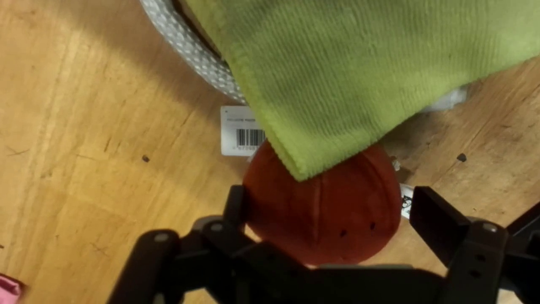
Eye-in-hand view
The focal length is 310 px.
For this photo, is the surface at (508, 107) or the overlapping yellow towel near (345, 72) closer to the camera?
the overlapping yellow towel near (345, 72)
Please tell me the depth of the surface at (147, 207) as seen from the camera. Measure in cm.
21.3 cm
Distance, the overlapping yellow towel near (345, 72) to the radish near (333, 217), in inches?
2.3 in
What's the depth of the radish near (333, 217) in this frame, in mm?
129 mm
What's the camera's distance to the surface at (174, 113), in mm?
182 mm
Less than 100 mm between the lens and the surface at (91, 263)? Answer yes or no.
no
